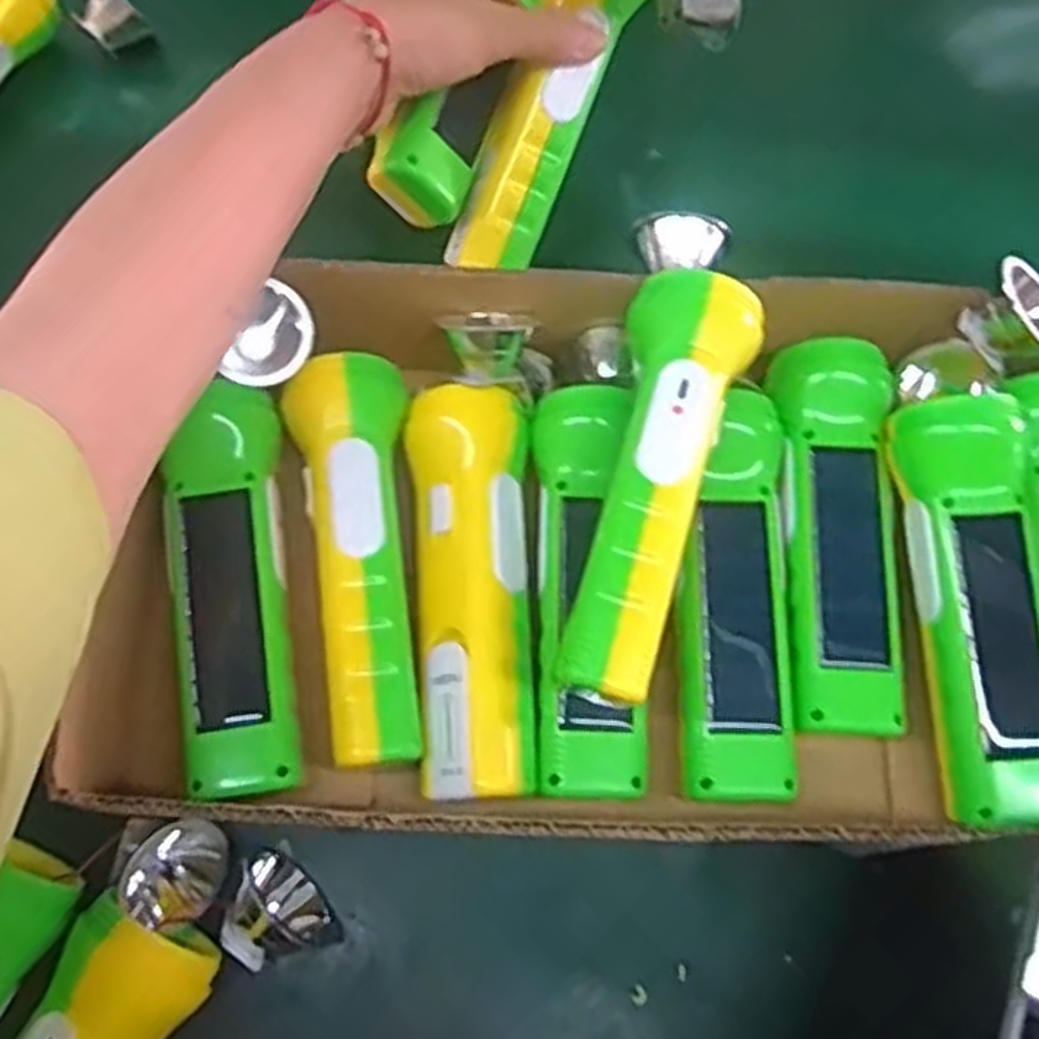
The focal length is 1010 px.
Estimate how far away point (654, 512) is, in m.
0.356
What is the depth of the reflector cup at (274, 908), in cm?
37.9
